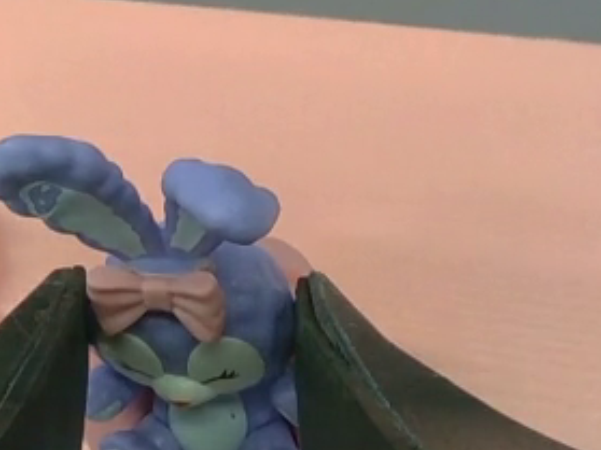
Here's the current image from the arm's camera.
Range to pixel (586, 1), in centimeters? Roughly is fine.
Approximately 50 cm.
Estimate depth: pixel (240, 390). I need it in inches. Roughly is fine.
Approximately 5 in.
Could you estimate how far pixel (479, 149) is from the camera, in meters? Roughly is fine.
Approximately 0.23 m.
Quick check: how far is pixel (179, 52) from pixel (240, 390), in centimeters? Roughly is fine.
Approximately 14 cm.
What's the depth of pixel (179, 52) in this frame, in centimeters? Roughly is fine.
Approximately 25 cm.
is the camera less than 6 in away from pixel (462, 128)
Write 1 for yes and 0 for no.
0
